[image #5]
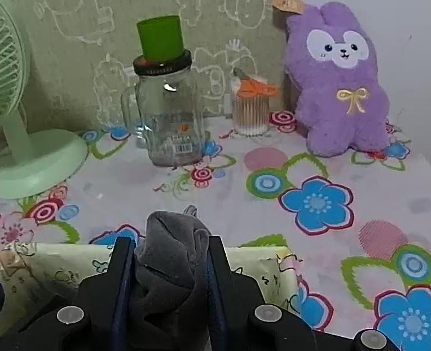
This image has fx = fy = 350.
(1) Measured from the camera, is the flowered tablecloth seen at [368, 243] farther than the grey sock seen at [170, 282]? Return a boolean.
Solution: True
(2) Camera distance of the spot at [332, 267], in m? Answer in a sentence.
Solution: By my estimate, the spot at [332, 267] is 0.299 m from the camera.
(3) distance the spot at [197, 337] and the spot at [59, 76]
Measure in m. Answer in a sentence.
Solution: As the crow flies, the spot at [197, 337] to the spot at [59, 76] is 0.530 m.
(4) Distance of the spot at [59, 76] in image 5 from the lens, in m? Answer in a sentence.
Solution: The z-distance from the camera to the spot at [59, 76] in image 5 is 0.518 m.
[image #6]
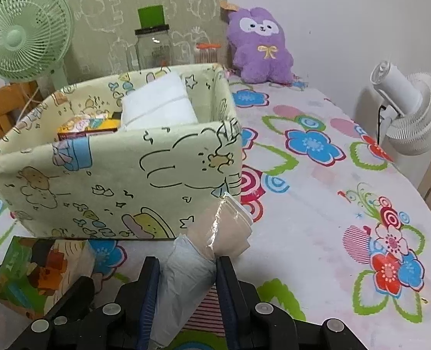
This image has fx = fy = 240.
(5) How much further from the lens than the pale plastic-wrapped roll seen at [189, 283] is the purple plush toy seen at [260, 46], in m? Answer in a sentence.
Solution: The range offset of the purple plush toy seen at [260, 46] beyond the pale plastic-wrapped roll seen at [189, 283] is 0.343 m.
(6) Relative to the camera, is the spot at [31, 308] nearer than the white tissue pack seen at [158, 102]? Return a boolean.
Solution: True
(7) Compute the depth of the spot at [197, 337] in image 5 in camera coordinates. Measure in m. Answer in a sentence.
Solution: The camera depth at the spot at [197, 337] in image 5 is 0.105 m.
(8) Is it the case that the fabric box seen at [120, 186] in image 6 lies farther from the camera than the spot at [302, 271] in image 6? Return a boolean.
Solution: False
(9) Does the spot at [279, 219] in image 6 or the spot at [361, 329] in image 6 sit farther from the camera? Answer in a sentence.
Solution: Of the spot at [279, 219] in image 6 and the spot at [361, 329] in image 6, the more distant from the viewpoint is the spot at [279, 219] in image 6.
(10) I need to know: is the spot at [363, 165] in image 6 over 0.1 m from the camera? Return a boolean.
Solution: True
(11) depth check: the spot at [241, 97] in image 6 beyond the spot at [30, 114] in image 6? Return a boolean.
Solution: True
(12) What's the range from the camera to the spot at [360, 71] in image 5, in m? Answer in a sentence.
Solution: Looking through the camera, the spot at [360, 71] in image 5 is about 0.413 m away.
